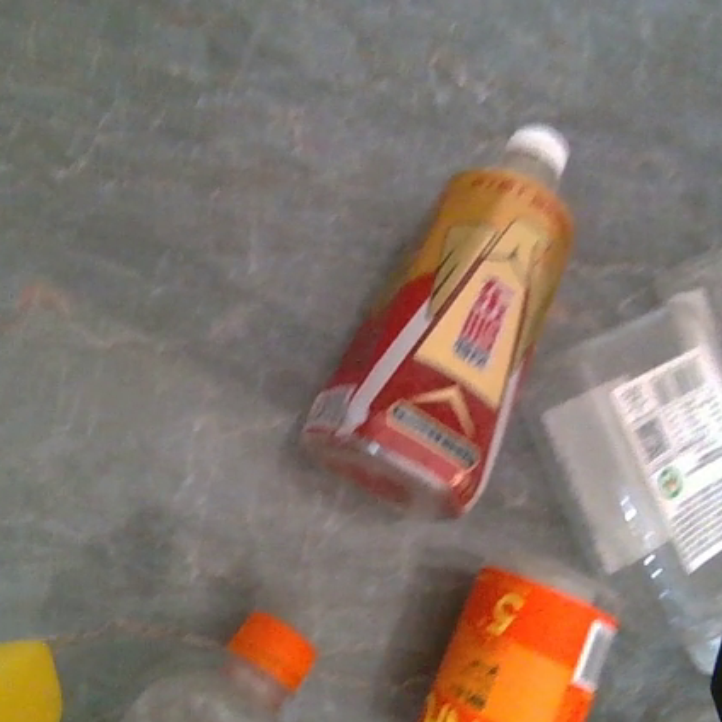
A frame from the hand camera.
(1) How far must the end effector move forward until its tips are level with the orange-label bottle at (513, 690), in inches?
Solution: It's 4.1 inches.
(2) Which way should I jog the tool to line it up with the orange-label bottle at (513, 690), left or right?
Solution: The answer is right.
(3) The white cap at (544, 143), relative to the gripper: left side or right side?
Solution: The answer is right.
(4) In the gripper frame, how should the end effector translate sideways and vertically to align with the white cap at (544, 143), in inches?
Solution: The gripper should go 2.8 inches to the right and 1.9 inches up.
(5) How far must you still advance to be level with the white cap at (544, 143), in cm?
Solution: 26.0 centimetres more.
